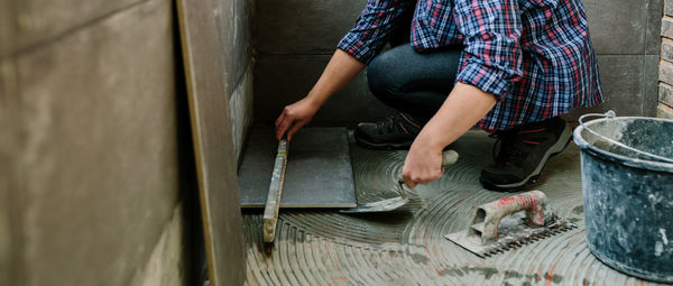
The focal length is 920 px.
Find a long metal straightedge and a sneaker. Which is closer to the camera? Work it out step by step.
Long metal straightedge: pixel (275, 193), depth ≈ 195.8 cm
Sneaker: pixel (525, 154), depth ≈ 219.0 cm
Depths: 195.8 < 219.0
Answer: long metal straightedge
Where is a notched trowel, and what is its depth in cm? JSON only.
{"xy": [509, 224], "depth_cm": 197.9}
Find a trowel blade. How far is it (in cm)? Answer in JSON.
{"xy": [510, 237], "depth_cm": 191.0}
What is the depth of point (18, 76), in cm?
108.1
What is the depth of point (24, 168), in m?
1.091
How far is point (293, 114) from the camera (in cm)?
217.3
